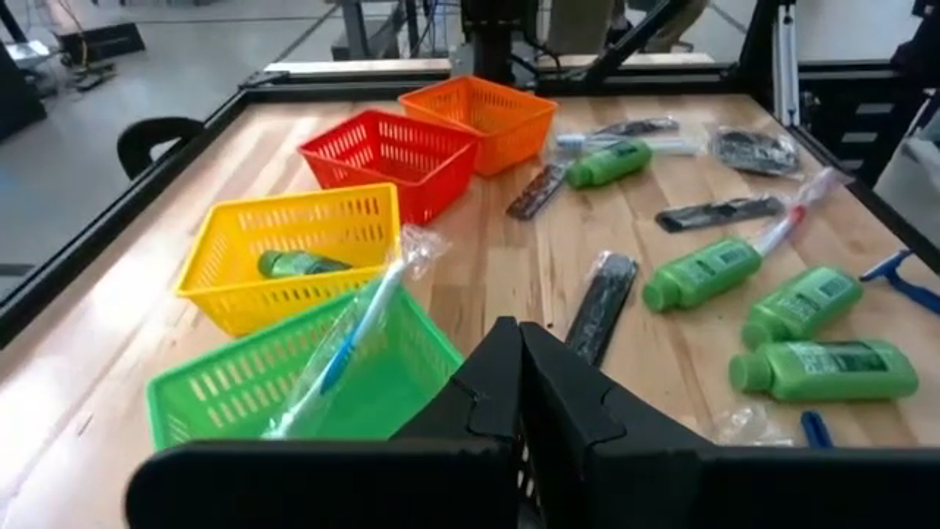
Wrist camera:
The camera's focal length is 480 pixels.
- How far is the green basket at x=216, y=397 from where the picture was taken? In cm, please.
= 29.1
- Quick one: is the green mini bottle at x=817, y=296 under 2 centimetres wide?
= no
